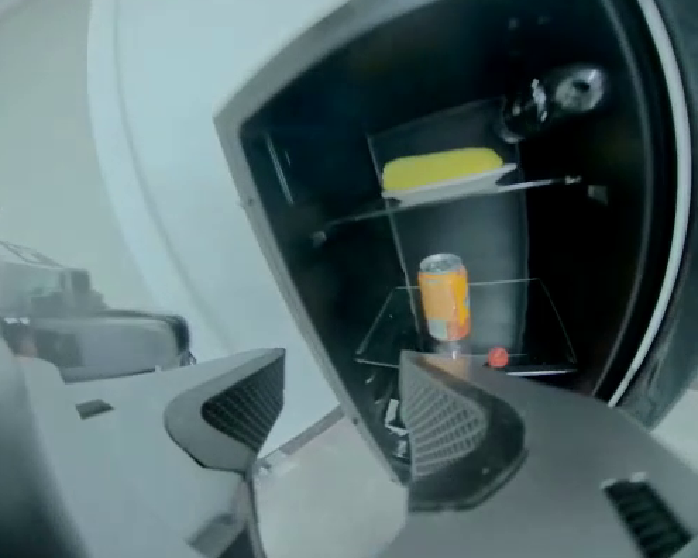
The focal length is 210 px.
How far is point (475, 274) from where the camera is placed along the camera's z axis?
0.412 metres

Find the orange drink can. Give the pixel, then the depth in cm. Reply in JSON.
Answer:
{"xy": [444, 299], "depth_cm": 27.1}

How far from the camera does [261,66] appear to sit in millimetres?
125

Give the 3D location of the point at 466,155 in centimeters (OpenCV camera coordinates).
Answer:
(14.5, -14.8, 21.5)

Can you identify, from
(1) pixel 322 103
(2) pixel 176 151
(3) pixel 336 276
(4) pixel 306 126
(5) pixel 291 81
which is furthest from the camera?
(2) pixel 176 151

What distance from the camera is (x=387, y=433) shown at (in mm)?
432

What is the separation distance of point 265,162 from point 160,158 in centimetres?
49.1

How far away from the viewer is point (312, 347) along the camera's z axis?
0.297 m

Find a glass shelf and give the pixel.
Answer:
(543, 313)

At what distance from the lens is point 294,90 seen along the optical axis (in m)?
0.141

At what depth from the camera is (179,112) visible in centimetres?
38.7

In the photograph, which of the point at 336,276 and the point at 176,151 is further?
the point at 176,151

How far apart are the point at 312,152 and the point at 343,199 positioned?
8.8 centimetres

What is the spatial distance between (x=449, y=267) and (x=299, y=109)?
0.850ft

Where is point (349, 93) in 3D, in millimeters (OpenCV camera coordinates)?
(0, -190, 171)

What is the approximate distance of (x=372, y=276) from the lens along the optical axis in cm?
39.9

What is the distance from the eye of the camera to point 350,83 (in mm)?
152

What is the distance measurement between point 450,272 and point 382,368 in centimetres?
25.2

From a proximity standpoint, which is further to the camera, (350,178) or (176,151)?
(176,151)
